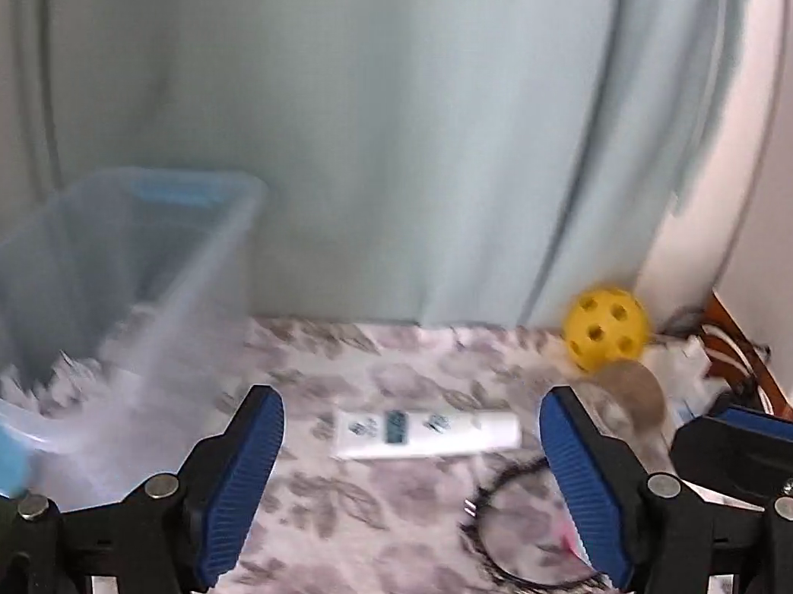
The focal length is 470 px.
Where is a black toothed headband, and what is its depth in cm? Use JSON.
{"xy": [514, 541], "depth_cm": 28.9}
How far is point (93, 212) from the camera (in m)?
0.388
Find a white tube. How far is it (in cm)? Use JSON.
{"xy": [426, 433], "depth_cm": 35.2}
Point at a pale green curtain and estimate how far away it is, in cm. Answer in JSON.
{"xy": [373, 55], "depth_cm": 32.5}
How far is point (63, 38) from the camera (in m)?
0.286
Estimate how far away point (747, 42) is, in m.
0.329
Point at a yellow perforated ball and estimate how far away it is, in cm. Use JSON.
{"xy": [607, 330], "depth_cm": 41.1}
